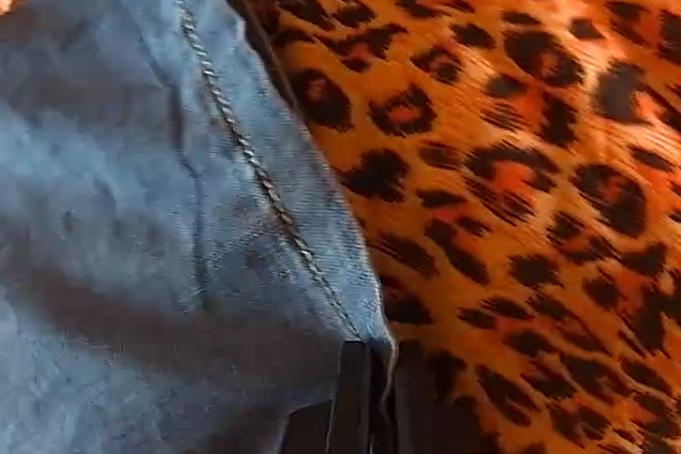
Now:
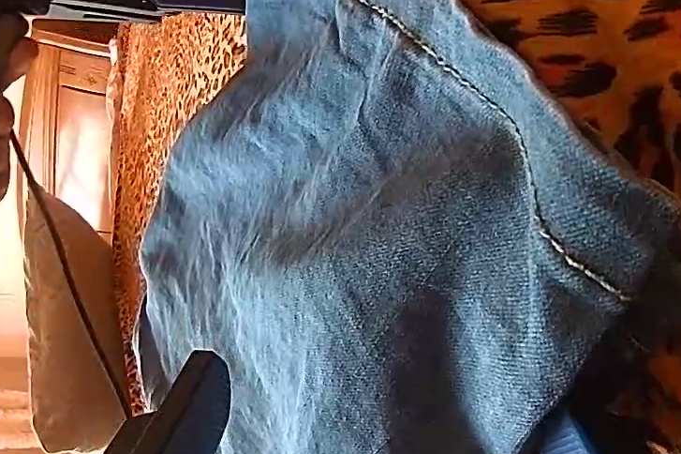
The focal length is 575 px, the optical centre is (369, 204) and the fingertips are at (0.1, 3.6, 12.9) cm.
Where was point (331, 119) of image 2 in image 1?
[139, 196]
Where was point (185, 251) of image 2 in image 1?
out of view
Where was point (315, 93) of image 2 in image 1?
[130, 161]
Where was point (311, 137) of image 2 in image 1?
[106, 193]
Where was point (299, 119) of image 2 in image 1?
[97, 168]
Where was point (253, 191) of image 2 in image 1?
[1, 178]
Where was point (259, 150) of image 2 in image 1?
[28, 152]
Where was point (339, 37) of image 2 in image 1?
[185, 132]
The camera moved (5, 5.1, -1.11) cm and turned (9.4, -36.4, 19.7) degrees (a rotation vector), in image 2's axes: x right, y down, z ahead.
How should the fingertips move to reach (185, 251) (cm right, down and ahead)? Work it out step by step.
In image 1: out of view, so can't triangulate
Estimated depth ~ 29.0 cm
Right of the camera ~ -9.7 cm
Down from the camera ~ 2.5 cm
Offset = (right, down, depth) - fingertips = (-9.7, 2.5, 29.0) - (0.1, 3.6, 12.9) = (-9.8, -1.1, 16.1) cm
Between the fingers? no
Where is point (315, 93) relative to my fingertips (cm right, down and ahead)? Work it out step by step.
In image 1: (130, 161)
Lens distortion: too large to triangulate
Estimated depth ~ 18.5 cm
Right of the camera = (x - centre x) * depth / focal length = (315 - 369) * 18.5 / 575 = -1.7 cm
Down from the camera = (y - centre y) * depth / focal length = (93 - 204) * 18.5 / 575 = -3.6 cm
Offset = (right, down, depth) - fingertips = (-1.7, -3.6, 18.5) - (0.1, 3.6, 12.9) = (-1.8, -7.2, 5.6) cm
Between the fingers? no
